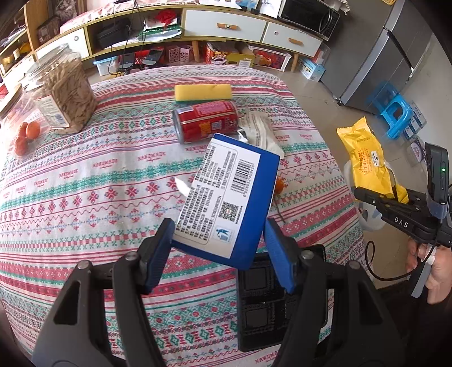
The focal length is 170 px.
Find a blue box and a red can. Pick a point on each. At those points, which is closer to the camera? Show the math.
Blue box: at (220, 223), depth ≈ 10.9 cm
Red can: at (197, 122), depth ≈ 21.2 cm
Depths: 10.9 < 21.2
Answer: blue box
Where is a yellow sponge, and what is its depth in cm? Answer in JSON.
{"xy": [184, 92], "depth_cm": 22.9}
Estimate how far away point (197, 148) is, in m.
0.247
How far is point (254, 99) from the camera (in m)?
0.320
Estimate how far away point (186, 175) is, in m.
0.224
